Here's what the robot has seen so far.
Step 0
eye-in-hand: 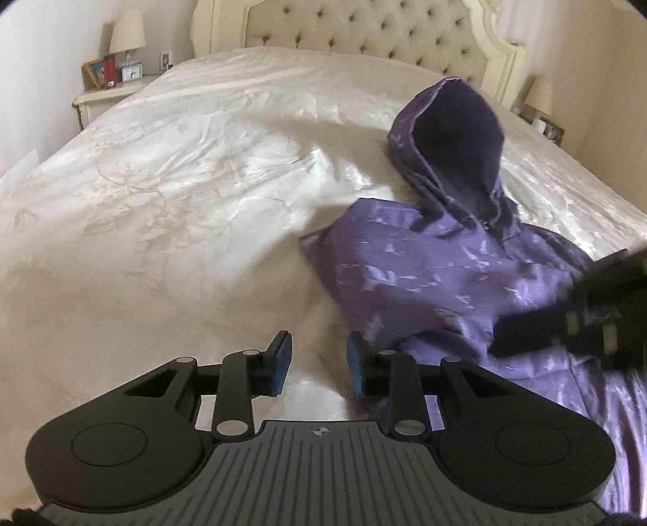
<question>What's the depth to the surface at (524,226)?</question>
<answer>Judging by eye, the surface at (524,226) is 14.2 inches from the camera.</answer>
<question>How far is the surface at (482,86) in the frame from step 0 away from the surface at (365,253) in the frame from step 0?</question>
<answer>The actual distance between the surface at (482,86) in the frame from step 0 and the surface at (365,253) in the frame from step 0 is close to 65.8 inches.</answer>
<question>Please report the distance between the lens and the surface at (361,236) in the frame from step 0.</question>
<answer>The surface at (361,236) in the frame from step 0 sits 9.5 inches from the camera.</answer>
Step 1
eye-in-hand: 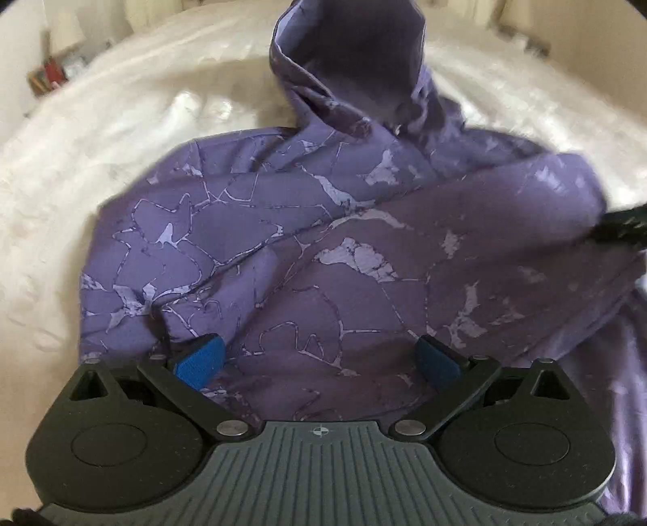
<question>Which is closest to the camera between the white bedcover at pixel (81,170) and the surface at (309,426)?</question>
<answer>Weighing the white bedcover at pixel (81,170) against the surface at (309,426) for camera distance, the nearer is the surface at (309,426).</answer>
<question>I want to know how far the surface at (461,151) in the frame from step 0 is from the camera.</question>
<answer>In camera coordinates, the surface at (461,151) in the frame from step 0 has a depth of 16.5 inches.</answer>
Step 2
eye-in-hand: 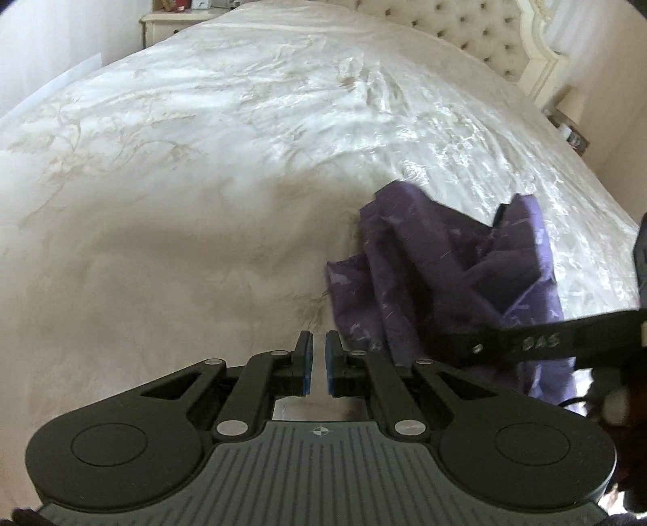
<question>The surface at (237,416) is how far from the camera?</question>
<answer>From where the picture was taken, the surface at (237,416) is about 2.5 inches away.</answer>
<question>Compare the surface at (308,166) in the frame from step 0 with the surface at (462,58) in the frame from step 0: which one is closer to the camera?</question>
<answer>Of the surface at (462,58) in the frame from step 0 and the surface at (308,166) in the frame from step 0, the one nearer the lens is the surface at (308,166) in the frame from step 0.</answer>
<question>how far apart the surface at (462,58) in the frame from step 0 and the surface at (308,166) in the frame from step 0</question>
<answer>The actual distance between the surface at (462,58) in the frame from step 0 and the surface at (308,166) in the frame from step 0 is close to 58.6 inches.</answer>
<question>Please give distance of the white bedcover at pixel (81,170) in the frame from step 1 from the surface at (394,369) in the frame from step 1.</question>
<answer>The straight-line distance between the white bedcover at pixel (81,170) in the frame from step 1 and the surface at (394,369) in the frame from step 1 is 12.6 inches.</answer>
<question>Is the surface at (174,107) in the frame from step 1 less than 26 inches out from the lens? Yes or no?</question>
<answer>Yes</answer>
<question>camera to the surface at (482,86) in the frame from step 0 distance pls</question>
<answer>The distance between the lens and the surface at (482,86) in the frame from step 0 is 49.7 inches.</answer>
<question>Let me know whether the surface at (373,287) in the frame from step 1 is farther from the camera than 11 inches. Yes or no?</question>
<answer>No</answer>
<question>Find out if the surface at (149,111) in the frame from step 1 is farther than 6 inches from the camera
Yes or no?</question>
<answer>Yes</answer>
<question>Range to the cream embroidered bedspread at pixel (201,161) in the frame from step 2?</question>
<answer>The distance between the lens and the cream embroidered bedspread at pixel (201,161) in the frame from step 2 is 11.3 inches.</answer>
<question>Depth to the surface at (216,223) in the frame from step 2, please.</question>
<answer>The surface at (216,223) in the frame from step 2 has a depth from the camera of 10.2 inches.</answer>
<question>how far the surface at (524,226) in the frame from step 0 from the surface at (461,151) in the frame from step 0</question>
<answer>The direct distance between the surface at (524,226) in the frame from step 0 and the surface at (461,151) in the frame from step 0 works out to 6.1 inches.</answer>
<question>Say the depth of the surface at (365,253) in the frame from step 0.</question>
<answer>The distance between the lens and the surface at (365,253) in the frame from step 0 is 8.9 inches.</answer>
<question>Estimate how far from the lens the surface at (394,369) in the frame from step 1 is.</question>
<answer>The camera's distance to the surface at (394,369) in the frame from step 1 comes out to 5.0 inches.</answer>
